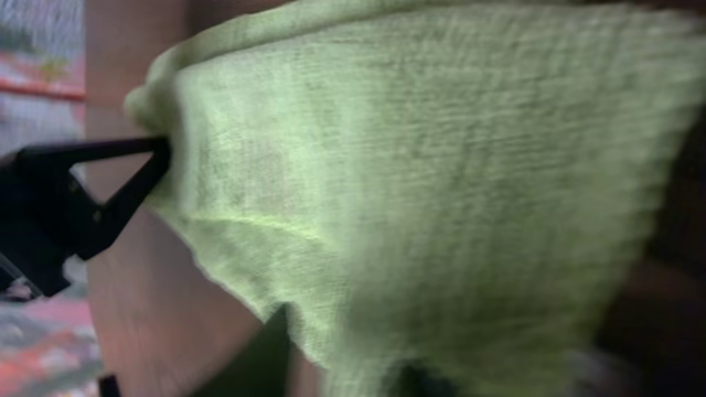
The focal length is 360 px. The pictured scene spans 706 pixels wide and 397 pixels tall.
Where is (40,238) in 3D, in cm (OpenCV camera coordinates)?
(-16.0, 2.2, 18.3)

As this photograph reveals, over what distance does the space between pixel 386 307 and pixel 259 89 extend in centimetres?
9.4

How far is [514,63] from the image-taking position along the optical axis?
0.072 meters

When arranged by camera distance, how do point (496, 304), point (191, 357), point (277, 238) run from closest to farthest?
1. point (496, 304)
2. point (277, 238)
3. point (191, 357)

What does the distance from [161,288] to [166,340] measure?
4.4 cm

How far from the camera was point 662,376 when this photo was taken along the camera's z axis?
0.060 m

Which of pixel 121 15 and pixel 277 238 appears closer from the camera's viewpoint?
pixel 277 238

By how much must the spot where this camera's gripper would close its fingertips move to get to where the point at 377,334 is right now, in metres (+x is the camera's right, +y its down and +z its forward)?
(0.008, 0.005, 0.008)

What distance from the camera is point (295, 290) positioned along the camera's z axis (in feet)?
0.441

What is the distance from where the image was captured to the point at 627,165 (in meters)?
0.061

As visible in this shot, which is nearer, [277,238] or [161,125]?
[277,238]

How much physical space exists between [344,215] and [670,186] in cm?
7.5

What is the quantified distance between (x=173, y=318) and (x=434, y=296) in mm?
257

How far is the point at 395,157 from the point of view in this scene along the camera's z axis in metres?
0.094

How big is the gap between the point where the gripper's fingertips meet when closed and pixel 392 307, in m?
0.013

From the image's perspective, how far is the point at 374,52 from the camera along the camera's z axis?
0.097 metres

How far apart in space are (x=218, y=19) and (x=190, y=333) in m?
0.204

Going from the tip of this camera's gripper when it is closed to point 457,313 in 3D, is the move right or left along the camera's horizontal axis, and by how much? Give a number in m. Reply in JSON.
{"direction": "right", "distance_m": 0.026}

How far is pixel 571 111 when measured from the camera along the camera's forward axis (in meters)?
0.065

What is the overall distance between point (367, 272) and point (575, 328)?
5.1 cm

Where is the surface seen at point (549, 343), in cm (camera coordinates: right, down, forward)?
(4.0, 3.0, 7.2)

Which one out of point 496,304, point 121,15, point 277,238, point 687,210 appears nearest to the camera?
point 687,210

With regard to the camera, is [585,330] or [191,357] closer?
[585,330]

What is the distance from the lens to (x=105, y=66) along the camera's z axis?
47.2 cm

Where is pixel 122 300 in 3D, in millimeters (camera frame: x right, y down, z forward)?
(-286, 131, 447)

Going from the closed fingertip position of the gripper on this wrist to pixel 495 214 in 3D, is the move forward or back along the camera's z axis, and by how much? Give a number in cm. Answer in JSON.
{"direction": "back", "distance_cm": 1.9}

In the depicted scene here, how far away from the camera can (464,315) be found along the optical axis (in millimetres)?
84
